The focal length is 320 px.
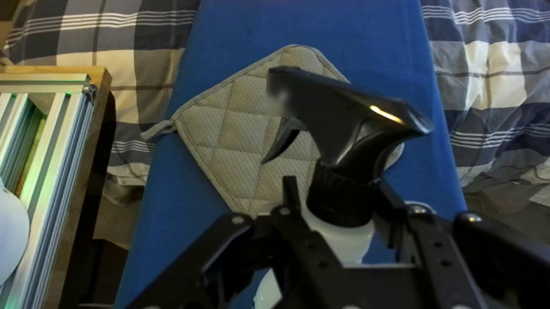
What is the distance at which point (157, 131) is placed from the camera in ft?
1.154

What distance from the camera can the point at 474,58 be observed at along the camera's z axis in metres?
0.714

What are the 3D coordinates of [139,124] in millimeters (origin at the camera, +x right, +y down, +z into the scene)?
(-286, -68, 654)

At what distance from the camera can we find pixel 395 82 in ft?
1.281

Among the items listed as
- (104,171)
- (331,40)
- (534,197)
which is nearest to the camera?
(331,40)

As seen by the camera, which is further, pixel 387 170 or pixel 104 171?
pixel 104 171

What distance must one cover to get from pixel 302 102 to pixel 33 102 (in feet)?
1.541

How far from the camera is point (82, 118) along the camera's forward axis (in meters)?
0.460

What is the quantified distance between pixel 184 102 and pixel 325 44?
7.70 inches

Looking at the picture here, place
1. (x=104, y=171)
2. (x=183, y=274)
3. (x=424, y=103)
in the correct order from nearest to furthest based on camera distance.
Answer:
(x=183, y=274) < (x=424, y=103) < (x=104, y=171)

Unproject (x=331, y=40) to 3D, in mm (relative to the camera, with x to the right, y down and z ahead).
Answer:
(71, -154, 416)

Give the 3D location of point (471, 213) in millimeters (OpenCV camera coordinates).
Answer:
(74, 21, 120)

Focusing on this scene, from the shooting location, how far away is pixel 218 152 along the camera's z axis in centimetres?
33.9

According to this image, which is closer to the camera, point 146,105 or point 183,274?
point 183,274

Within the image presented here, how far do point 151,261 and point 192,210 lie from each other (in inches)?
2.33

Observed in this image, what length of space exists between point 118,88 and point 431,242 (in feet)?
2.220

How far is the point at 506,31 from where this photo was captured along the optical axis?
28.70 inches

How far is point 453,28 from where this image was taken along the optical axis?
723mm

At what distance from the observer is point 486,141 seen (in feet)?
2.466

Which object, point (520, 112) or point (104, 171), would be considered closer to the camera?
point (104, 171)

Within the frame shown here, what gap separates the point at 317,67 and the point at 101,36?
0.511 meters

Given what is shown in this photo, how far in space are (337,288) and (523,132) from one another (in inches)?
36.74

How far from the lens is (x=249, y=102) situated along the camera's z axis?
0.365 metres
